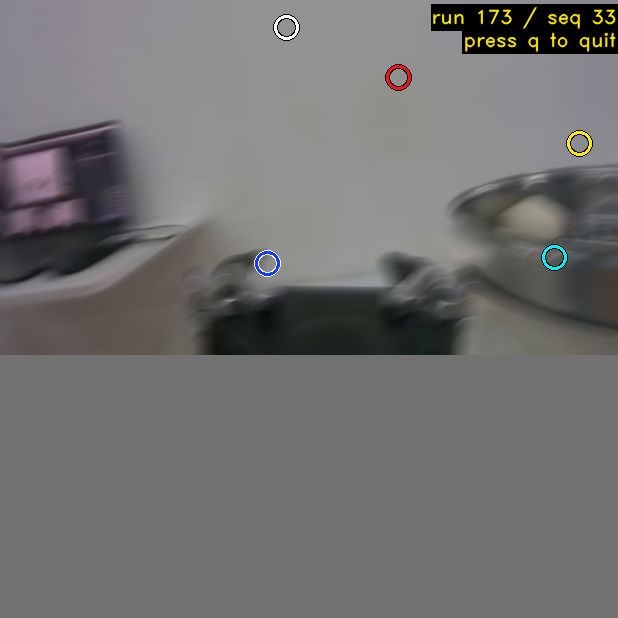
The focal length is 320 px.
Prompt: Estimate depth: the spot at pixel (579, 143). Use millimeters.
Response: roughly 636 millimetres

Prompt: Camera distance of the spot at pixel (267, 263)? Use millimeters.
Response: roughly 763 millimetres

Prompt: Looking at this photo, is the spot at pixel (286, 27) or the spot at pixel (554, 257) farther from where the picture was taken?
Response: the spot at pixel (286, 27)

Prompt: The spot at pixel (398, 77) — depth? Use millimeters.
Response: roughly 671 millimetres

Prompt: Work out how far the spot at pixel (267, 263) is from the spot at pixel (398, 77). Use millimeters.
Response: roughly 508 millimetres

